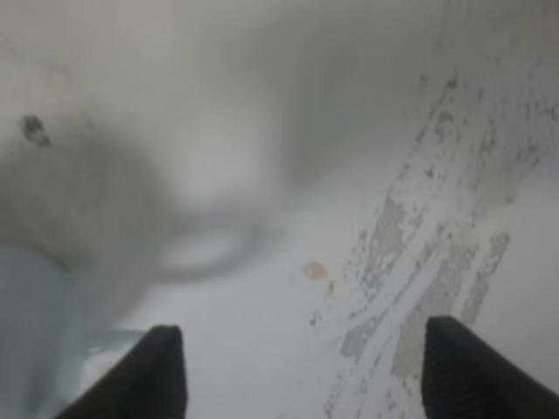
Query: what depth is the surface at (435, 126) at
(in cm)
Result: 17.0 cm.
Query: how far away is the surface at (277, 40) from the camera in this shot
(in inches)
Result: 6.4 in.
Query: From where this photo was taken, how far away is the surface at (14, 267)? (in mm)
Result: 182 mm.
